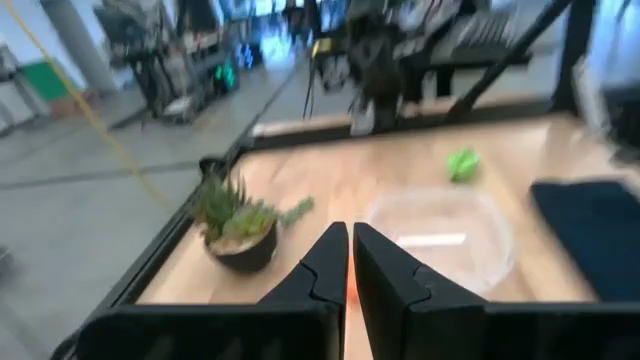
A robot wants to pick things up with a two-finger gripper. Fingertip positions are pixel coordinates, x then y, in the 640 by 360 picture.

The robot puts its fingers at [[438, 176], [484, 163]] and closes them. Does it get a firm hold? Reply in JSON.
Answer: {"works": true}

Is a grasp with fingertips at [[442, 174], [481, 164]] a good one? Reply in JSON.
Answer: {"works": true}

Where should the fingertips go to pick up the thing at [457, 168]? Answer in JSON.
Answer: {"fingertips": [[442, 170], [484, 171]]}

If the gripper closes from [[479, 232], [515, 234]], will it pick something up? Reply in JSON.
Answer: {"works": true}

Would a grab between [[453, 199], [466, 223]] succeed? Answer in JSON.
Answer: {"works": true}

